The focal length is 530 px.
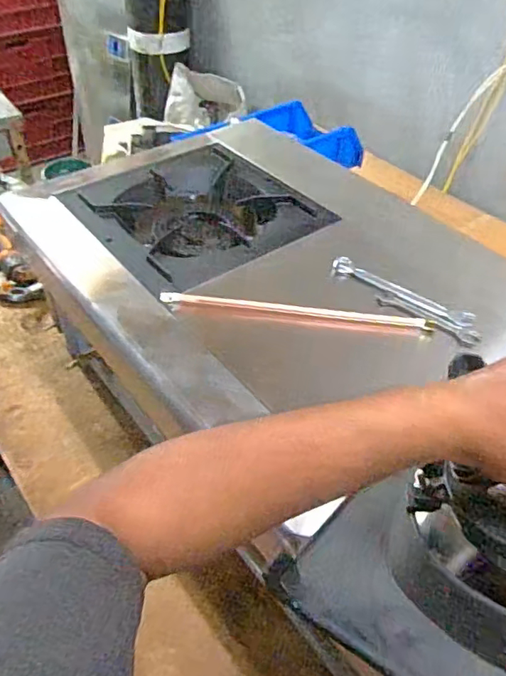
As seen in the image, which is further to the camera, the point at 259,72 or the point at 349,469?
the point at 259,72

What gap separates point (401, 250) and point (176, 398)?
354 mm

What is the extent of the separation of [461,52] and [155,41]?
1.15 m

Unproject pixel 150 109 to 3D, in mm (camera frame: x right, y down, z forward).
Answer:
(-402, -892, 2094)

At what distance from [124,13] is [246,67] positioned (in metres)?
0.64

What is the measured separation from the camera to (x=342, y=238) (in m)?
0.68

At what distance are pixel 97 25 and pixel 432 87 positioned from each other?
1.63 m

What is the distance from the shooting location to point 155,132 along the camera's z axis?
1825 mm

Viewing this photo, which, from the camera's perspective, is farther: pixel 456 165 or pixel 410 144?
pixel 410 144

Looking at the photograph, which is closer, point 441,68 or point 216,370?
point 216,370

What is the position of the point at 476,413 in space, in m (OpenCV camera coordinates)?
(0.119, 0.040, 0.285)

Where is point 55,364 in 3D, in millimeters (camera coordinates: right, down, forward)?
(-362, 49, 981)

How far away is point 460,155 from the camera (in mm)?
1342

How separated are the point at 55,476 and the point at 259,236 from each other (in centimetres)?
49.2

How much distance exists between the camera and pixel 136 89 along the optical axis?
7.027 feet

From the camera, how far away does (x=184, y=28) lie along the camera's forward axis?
6.443ft

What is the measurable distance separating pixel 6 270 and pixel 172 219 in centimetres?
52.3

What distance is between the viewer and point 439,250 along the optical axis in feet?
2.26

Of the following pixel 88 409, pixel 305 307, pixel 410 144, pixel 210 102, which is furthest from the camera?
pixel 210 102

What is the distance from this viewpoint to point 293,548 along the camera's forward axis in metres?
0.41

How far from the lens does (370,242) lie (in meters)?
0.68

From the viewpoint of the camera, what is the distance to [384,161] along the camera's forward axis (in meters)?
1.57

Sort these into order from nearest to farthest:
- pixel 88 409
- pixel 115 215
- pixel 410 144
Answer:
pixel 115 215
pixel 88 409
pixel 410 144
